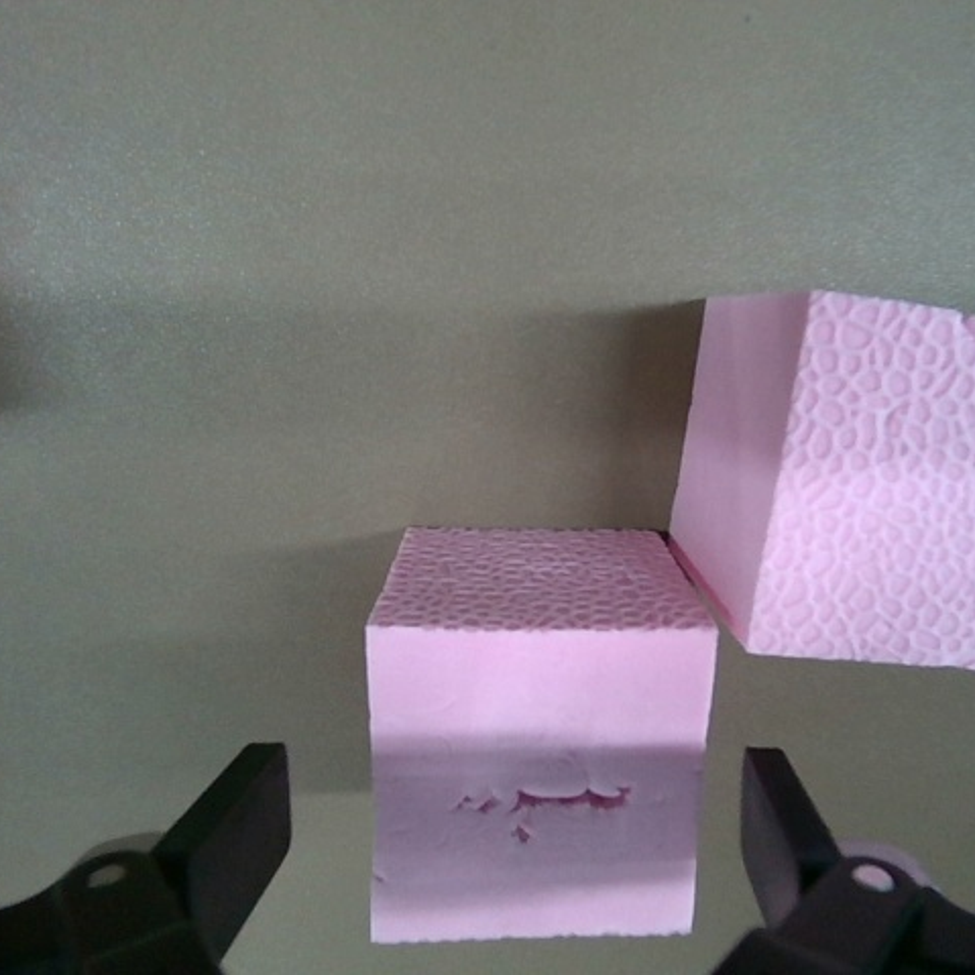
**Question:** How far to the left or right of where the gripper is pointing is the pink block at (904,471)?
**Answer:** Close to 2.6 inches right.

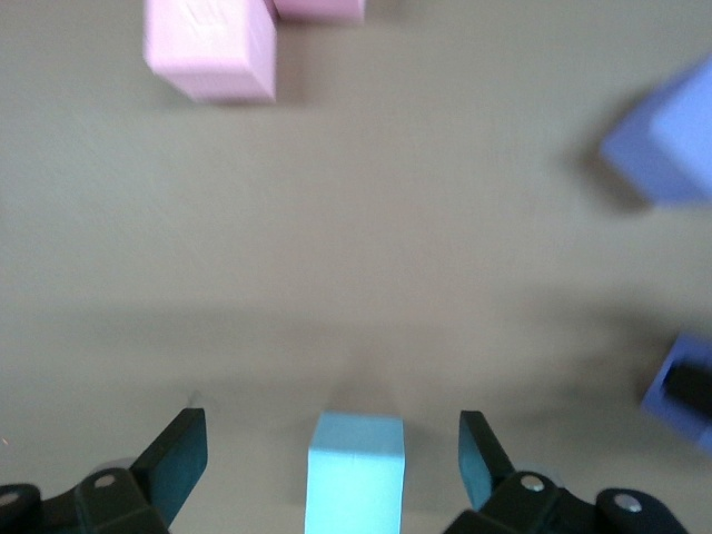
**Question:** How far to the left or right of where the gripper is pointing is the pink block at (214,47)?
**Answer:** Close to 2.8 inches left.

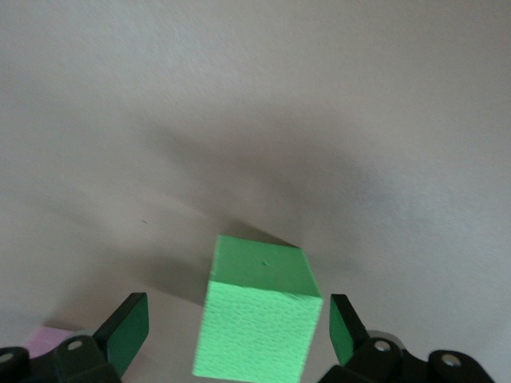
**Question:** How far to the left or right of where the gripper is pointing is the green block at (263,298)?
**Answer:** Close to 0.5 inches right.

